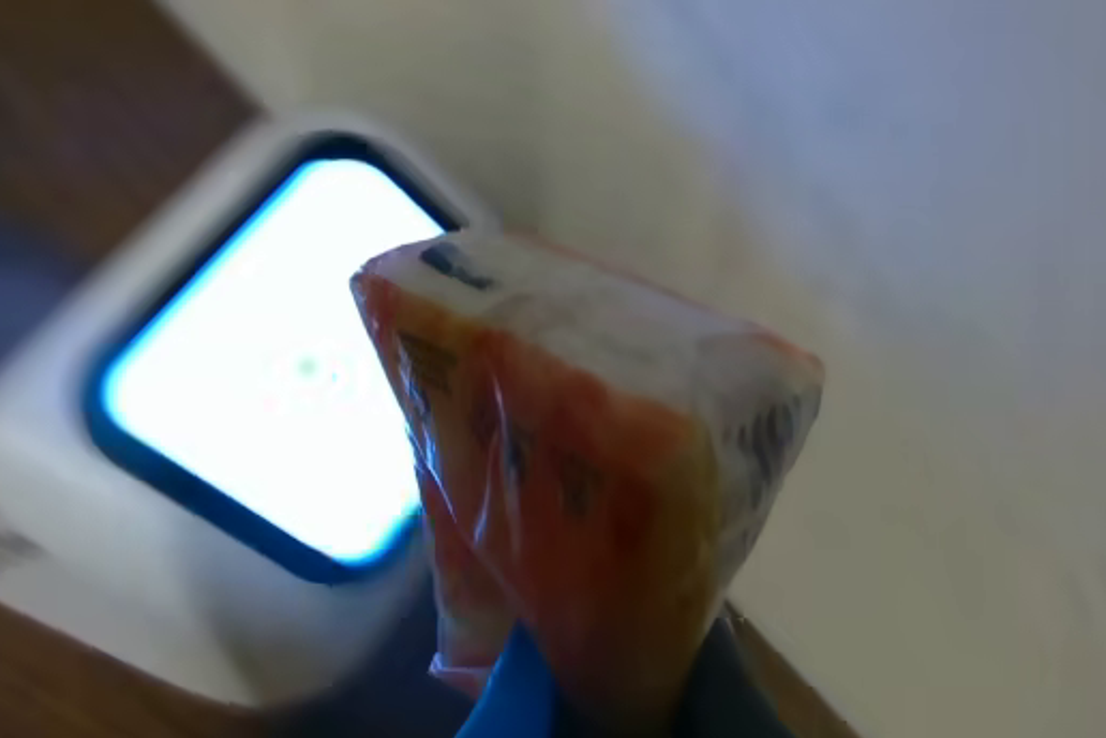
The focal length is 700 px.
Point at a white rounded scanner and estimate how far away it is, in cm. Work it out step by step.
Position in the image: (243, 623)
Edges: (105, 651), (359, 121)
Size in pixels = sqrt((359 - 105)^2 + (651 - 121)^2) = 588 px
True size ≈ 11.8 cm
Distance from the camera = focal length * true size / size in pixels = 700 * 11.8 / 588 = 14.0 cm
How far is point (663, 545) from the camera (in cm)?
6.5
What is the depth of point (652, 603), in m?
0.066
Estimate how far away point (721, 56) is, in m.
0.161
